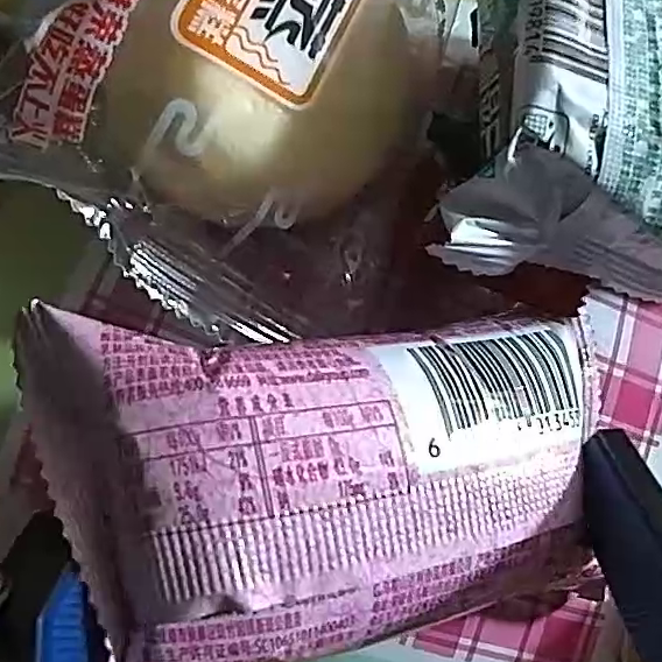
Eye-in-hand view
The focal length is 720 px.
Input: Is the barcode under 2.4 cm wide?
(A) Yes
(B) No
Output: (A) Yes
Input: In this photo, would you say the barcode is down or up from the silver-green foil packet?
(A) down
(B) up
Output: (A) down
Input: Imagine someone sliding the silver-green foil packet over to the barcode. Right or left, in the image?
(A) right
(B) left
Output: (B) left
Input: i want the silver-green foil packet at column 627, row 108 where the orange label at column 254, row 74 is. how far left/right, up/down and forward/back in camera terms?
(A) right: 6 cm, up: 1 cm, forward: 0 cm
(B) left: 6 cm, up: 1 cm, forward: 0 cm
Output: (B) left: 6 cm, up: 1 cm, forward: 0 cm
